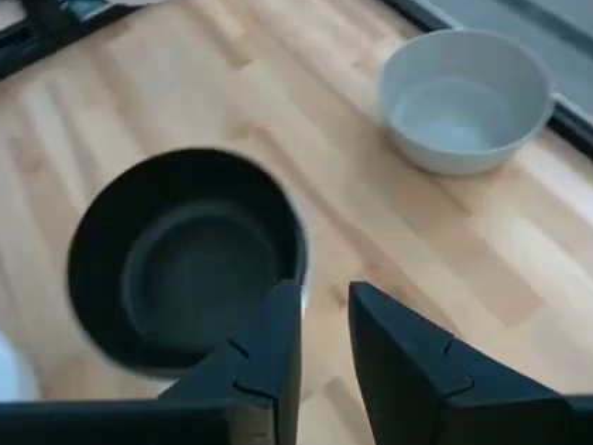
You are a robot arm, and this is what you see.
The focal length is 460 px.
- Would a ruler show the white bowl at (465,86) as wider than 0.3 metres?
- nope
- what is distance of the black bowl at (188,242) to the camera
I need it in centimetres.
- Roughly 37 centimetres.
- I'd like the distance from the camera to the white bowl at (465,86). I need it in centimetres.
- Somewhere near 49 centimetres.
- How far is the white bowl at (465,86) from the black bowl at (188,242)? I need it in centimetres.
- My estimate is 34 centimetres.
